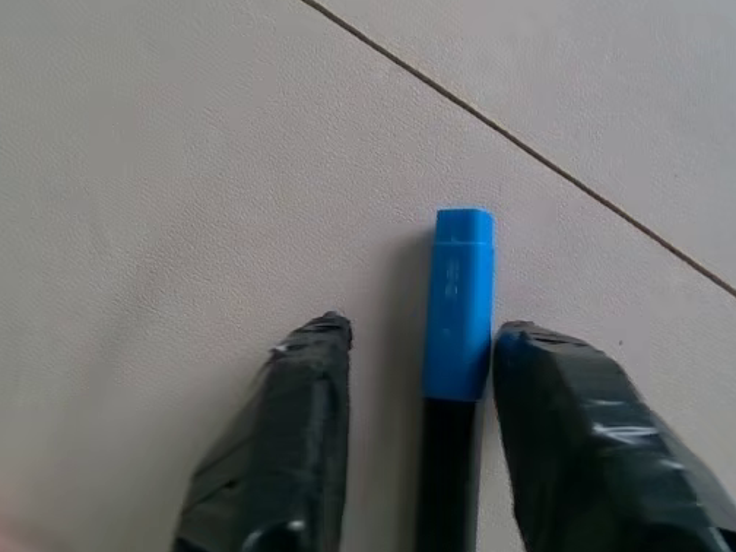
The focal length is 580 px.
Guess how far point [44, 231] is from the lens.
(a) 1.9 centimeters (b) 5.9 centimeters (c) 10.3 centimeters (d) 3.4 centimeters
c
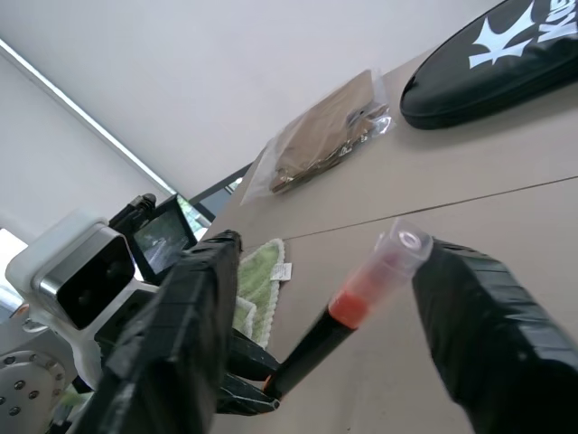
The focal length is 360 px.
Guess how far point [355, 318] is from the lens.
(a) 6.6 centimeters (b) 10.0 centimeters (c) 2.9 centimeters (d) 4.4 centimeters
b
